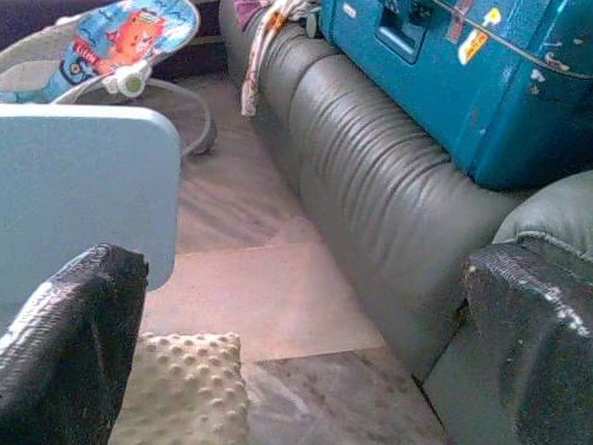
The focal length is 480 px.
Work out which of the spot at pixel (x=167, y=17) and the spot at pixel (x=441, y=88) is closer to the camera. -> spot at pixel (x=441, y=88)
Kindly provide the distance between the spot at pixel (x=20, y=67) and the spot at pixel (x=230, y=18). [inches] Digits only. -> 23.8
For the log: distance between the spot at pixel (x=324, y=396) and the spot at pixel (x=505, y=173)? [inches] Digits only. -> 21.3
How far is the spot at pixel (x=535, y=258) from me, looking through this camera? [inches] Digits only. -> 3.5
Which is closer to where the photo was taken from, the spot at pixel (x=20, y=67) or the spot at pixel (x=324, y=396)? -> spot at pixel (x=324, y=396)
